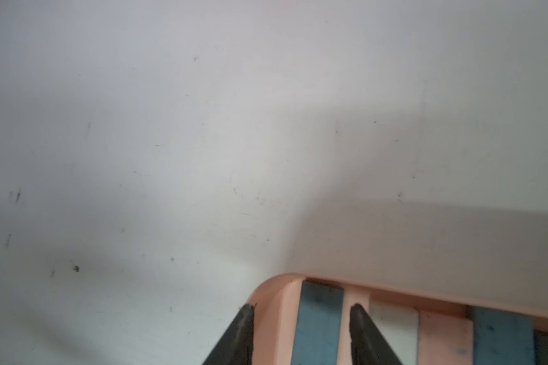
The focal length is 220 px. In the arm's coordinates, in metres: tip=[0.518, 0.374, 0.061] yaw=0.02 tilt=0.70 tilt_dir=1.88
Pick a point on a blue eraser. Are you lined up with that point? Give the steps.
Blue eraser: at (317, 329)
Going straight down, the gripper lands at: (315, 298)
Offset right in the image ≈ 0.001 m
Offset up in the image ≈ -0.015 m
Image right, in the arm's axes = (cos(yaw), sin(yaw)) = (cos(0.02), sin(0.02)) = (1.000, 0.020)
Image up, in the arm's axes = (-sin(yaw), cos(yaw)) = (-0.020, 1.000)
Move = offset right × image right + offset up × image up = 0.001 × (1.000, 0.020) + (-0.015) × (-0.020, 1.000) = (0.001, -0.015) m
New position = tip + move = (0.518, 0.374) + (0.001, -0.015) = (0.519, 0.359) m
Length of the move = √(0.001² + (-0.015)²) = 0.015 m
Lined up (within 0.02 m)? 0.015 < 0.02, so yes
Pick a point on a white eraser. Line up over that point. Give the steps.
White eraser: at (394, 333)
Going straight down, the gripper lands at: (315, 298)
Offset right in the image ≈ 0.042 m
Offset up in the image ≈ -0.014 m
Image right, in the arm's axes = (cos(yaw), sin(yaw)) = (cos(0.02), sin(0.02)) = (1.000, 0.020)
Image up, in the arm's axes = (-sin(yaw), cos(yaw)) = (-0.020, 1.000)
Move = offset right × image right + offset up × image up = 0.042 × (1.000, 0.020) + (-0.014) × (-0.020, 1.000) = (0.042, -0.013) m
New position = tip + move = (0.518, 0.374) + (0.042, -0.013) = (0.560, 0.361) m
Length of the move = √(0.042² + (-0.013)²) = 0.044 m
Lined up to begin with (within 0.02 m)? 0.044 ≥ 0.02, so no
